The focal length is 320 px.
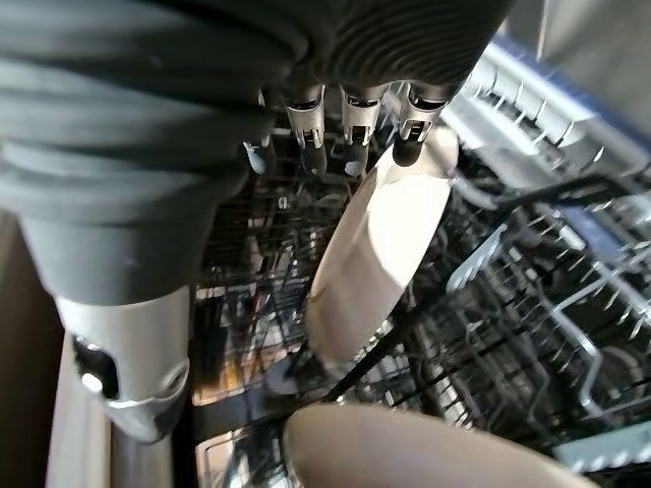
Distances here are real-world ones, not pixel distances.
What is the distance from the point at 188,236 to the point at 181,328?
1.21 inches

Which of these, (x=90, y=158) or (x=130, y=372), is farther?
(x=130, y=372)

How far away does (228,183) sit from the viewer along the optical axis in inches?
2.68

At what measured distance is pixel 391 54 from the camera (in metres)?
0.078

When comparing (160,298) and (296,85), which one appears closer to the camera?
(160,298)

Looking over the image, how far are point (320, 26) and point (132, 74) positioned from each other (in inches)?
1.41

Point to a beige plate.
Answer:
(381, 255)

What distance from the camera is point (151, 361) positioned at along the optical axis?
87mm

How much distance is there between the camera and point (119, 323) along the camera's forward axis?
76 mm

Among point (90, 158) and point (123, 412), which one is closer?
point (90, 158)

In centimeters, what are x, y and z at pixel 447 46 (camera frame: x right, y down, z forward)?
(3.4, -5.3, 8.0)

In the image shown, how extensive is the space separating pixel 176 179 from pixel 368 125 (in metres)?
0.148

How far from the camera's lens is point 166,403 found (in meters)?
0.098

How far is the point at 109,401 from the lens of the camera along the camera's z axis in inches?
3.53

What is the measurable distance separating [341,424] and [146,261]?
7.00 inches

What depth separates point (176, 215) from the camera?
6.4 centimetres

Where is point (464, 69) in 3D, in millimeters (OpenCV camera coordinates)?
(44, -55, 93)

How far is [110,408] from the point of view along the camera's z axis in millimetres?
92
